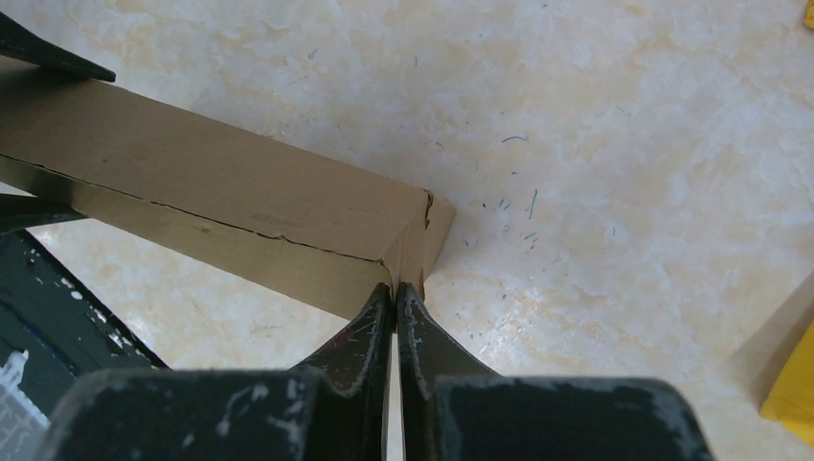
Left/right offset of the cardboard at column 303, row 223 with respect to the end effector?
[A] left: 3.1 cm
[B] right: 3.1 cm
[A] left: 3.1 cm
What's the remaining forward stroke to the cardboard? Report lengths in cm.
1.3 cm
